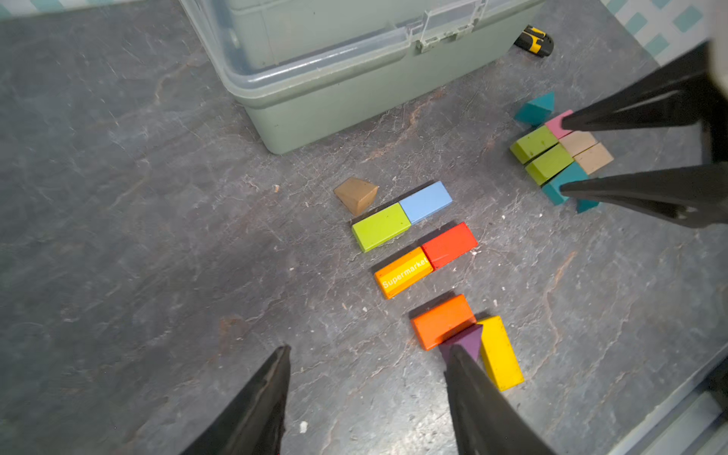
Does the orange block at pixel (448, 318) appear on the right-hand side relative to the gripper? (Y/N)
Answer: Y
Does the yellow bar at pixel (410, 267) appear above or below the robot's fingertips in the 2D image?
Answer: above
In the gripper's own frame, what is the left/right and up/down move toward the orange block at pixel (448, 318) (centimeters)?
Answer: right: 8.2 centimeters, down: 11.0 centimeters
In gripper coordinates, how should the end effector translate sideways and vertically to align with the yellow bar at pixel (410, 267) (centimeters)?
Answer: right: 4.6 centimeters, down: 7.5 centimeters
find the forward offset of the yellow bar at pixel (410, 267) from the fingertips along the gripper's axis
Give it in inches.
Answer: 6.2 inches
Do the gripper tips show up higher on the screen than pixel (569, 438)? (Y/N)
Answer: Y
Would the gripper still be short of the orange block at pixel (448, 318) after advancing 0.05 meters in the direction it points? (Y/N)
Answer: Y
